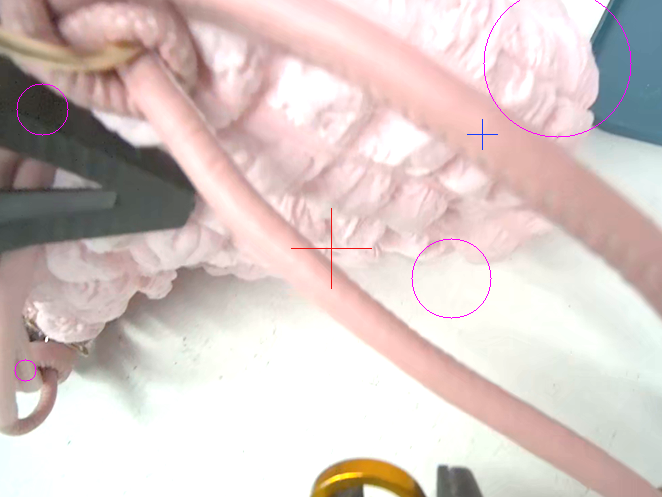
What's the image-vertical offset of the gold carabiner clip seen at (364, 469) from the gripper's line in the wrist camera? 0.2 inches up
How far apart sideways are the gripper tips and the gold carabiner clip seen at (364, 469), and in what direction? 0.1 inches left
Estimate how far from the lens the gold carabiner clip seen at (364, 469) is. 3.6 inches
